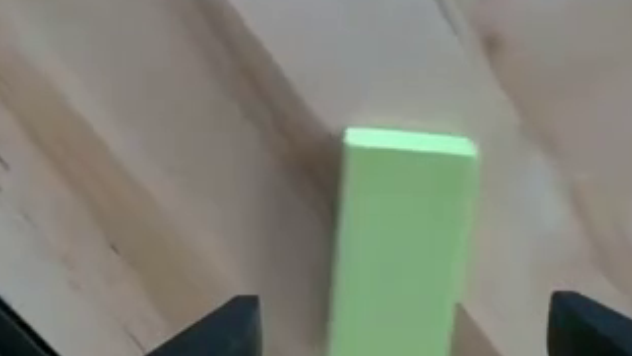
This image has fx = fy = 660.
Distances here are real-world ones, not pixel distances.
What's the straight distance from the spot at column 370, row 283 over to the spot at column 116, row 204?

approx. 6.5 centimetres

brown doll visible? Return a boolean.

false

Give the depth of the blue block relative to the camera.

I can't spot any blue block.

